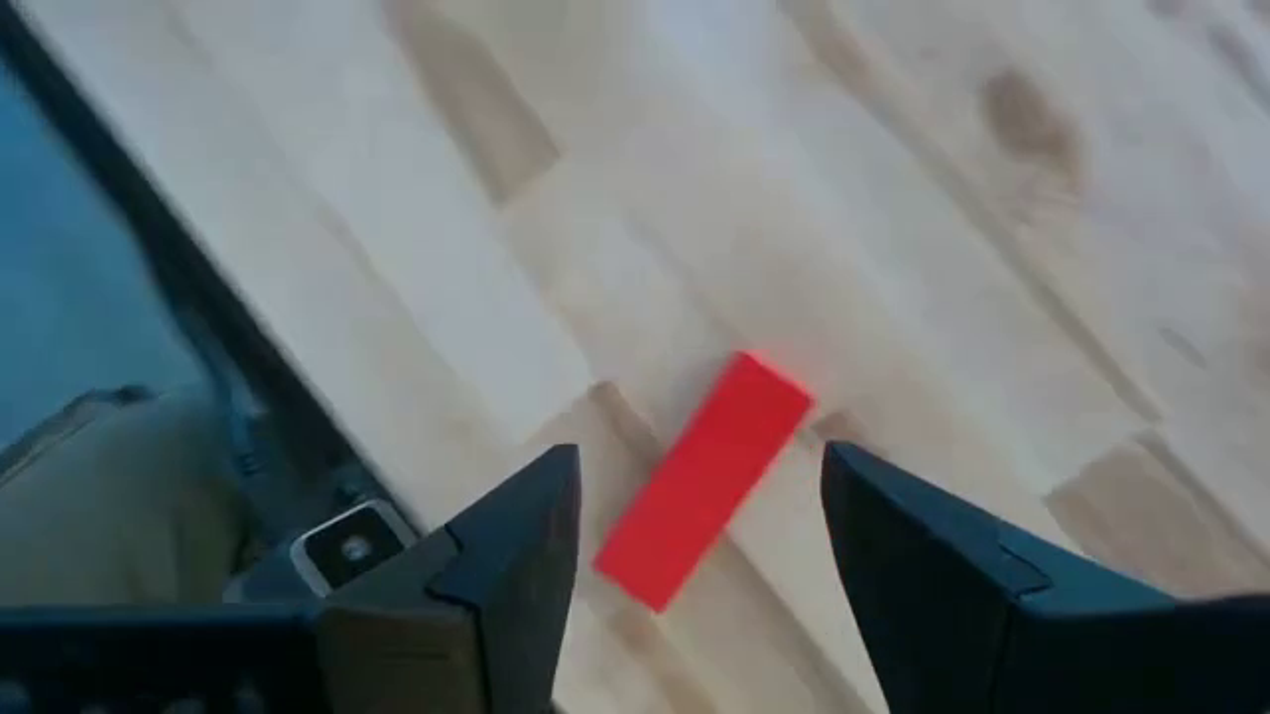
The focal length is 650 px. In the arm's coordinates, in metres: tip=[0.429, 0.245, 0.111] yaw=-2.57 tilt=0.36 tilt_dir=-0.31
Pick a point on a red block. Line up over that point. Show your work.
Red block: at (705, 482)
Going straight down, the gripper lands at: (755, 390)
Offset right in the picture: about -0.015 m
Offset up in the picture: about -0.031 m
Picture right, in the arm's axes = (cos(yaw), sin(yaw)) = (cos(-2.57), sin(-2.57)) = (-0.841, -0.541)
Picture up, in the arm's axes = (-sin(yaw), cos(yaw)) = (0.541, -0.841)
Move = offset right * picture right + offset up * picture up = -0.015 * (-0.841, -0.541) + (-0.031) * (0.541, -0.841) = (-0.004, 0.034) m
Target = tip + move = (0.429, 0.245) + (-0.004, 0.034) = (0.425, 0.279) m
Distance to move = sqrt((-0.004)^2 + 0.034^2) = 0.034 m
Lined up already (within 0.02 m)? 0.034 >= 0.02, so no
